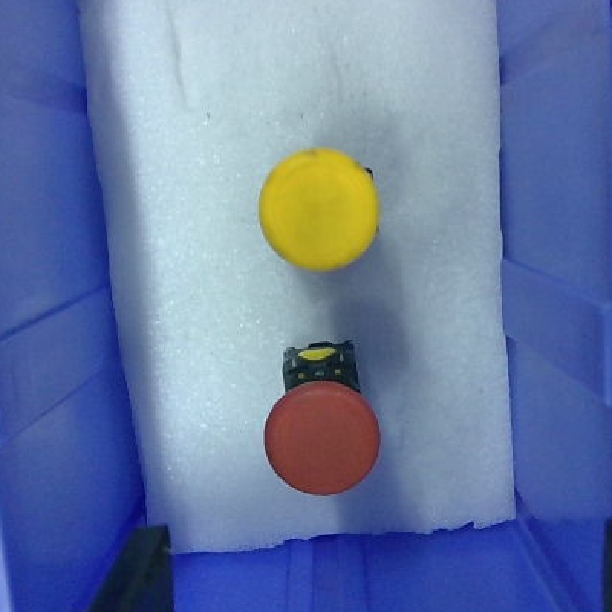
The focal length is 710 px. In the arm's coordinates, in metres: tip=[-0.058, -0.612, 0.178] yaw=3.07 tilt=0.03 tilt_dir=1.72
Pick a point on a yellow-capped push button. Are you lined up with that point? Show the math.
Yellow-capped push button: at (320, 202)
Going straight down, the gripper lands at: (363, 432)
Gap right in the image: about -0.013 m
Gap up in the image: about 0.076 m
Image right, in the arm's axes = (cos(yaw), sin(yaw)) = (cos(3.07), sin(3.07)) = (-0.997, 0.072)
Image up, in the arm's axes = (-sin(yaw), cos(yaw)) = (-0.072, -0.997)
Move = gap right * image right + gap up * image up = -0.013 * (-0.997, 0.072) + 0.076 * (-0.072, -0.997) = (0.007, -0.077) m
Goal = tip + move = (-0.058, -0.612) + (0.007, -0.077) = (-0.051, -0.689) m
Distance to move = sqrt(0.007^2 + (-0.077)^2) = 0.077 m
Lined up (within 0.02 m)? 0.077 >= 0.02, so no
